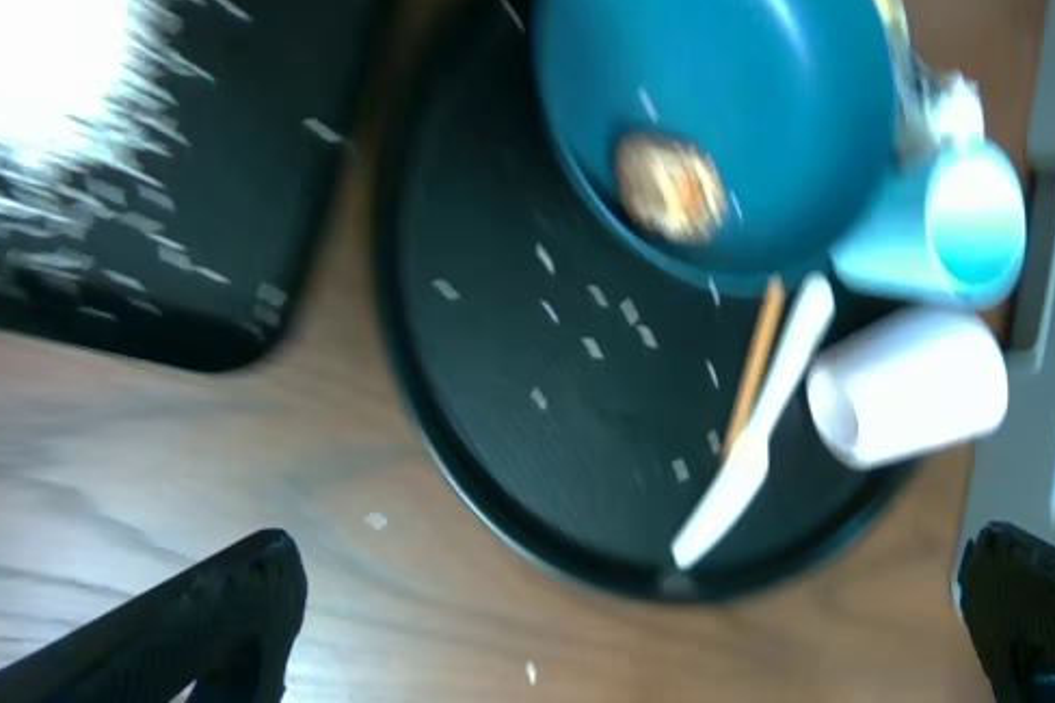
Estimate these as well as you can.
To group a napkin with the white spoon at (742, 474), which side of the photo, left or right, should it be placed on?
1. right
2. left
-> 1
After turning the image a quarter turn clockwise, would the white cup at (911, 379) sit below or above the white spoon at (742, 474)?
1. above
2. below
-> 2
